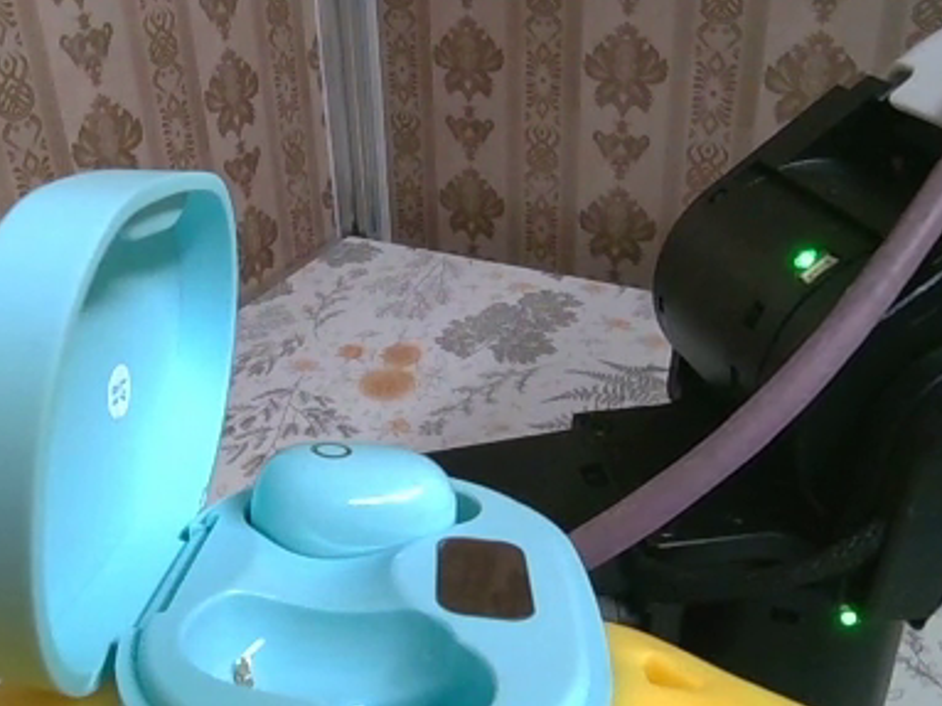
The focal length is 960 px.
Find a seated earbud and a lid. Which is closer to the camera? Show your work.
Seated earbud: pixel (325, 498), depth ≈ 9.1 cm
Lid: pixel (20, 532), depth ≈ 5.7 cm
Compare the depths: 5.7 < 9.1
Closer: lid
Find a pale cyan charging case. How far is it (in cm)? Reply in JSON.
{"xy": [365, 692], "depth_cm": 7.7}
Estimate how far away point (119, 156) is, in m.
0.710
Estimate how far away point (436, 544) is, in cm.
9.1
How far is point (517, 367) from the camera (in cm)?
68.2
